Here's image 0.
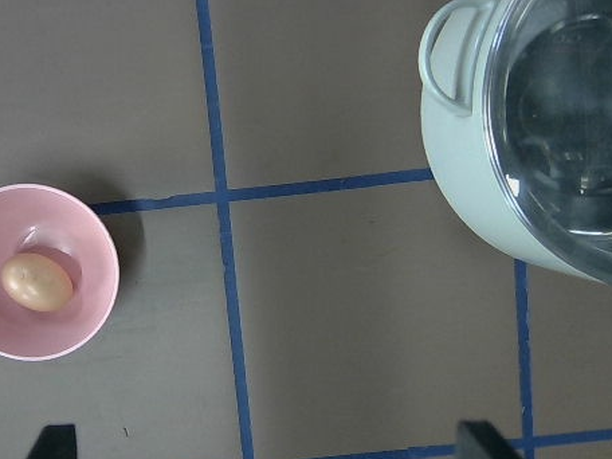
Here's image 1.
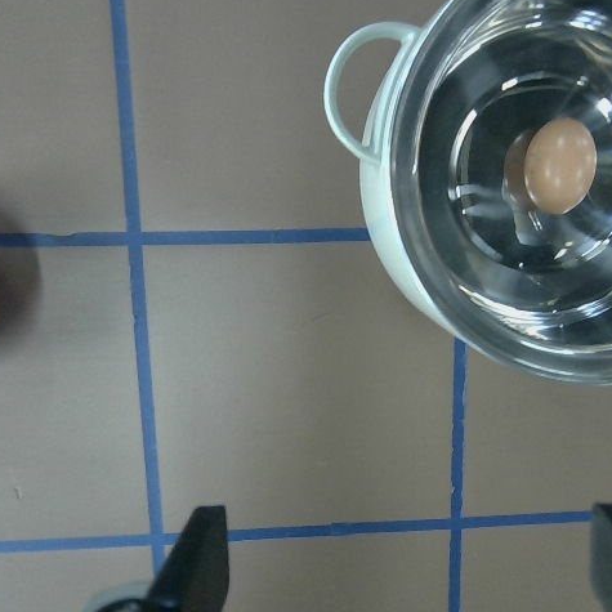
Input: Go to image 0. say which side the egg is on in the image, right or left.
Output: left
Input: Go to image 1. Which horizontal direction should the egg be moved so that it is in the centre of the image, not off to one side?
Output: left
